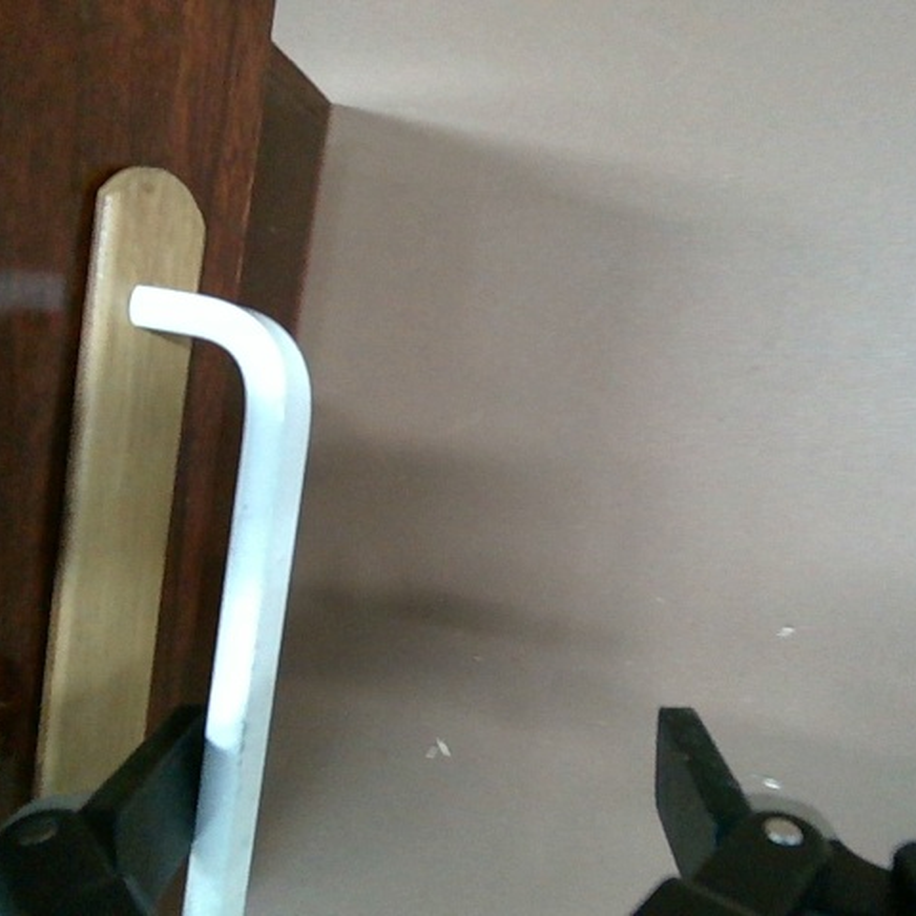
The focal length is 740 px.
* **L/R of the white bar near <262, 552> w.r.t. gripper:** left
